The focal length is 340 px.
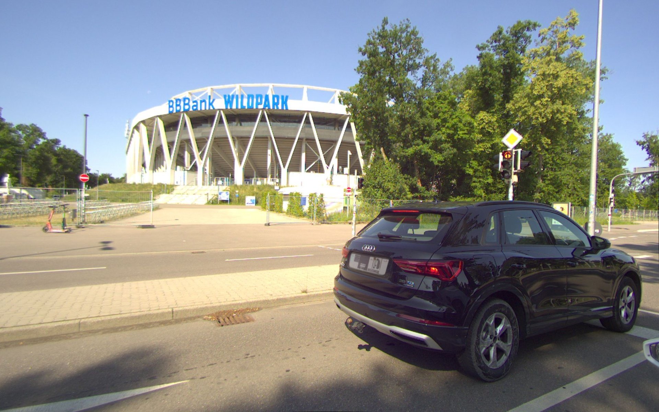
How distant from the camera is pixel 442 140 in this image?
3217 cm

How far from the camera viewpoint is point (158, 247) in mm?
12192

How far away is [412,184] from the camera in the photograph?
33248 millimetres

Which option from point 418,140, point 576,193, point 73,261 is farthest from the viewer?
point 576,193

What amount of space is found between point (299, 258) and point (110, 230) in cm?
1170

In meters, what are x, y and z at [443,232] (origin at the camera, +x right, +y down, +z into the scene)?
(1.02, 0.21, 3.06)

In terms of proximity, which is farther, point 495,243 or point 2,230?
point 2,230

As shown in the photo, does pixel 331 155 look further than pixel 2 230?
Yes

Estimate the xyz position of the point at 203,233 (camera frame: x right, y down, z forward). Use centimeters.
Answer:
(-631, 118, 1661)

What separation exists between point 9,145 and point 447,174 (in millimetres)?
70150

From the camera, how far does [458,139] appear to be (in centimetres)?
3338

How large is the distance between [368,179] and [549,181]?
29.7 metres

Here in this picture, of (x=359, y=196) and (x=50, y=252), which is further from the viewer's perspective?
(x=359, y=196)

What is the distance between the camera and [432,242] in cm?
310

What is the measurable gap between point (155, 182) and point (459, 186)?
62.2 meters

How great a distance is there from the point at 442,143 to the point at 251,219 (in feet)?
61.3

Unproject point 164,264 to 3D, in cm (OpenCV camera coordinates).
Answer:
(-433, 138, 874)

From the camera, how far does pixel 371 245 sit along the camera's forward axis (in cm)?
348

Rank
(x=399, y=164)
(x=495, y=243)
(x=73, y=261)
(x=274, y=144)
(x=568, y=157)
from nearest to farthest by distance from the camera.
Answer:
(x=495, y=243) < (x=73, y=261) < (x=399, y=164) < (x=568, y=157) < (x=274, y=144)

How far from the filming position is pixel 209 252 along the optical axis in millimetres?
11134

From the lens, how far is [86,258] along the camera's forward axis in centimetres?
975

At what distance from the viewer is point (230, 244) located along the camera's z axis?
1349 cm

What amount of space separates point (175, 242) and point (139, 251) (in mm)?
2226
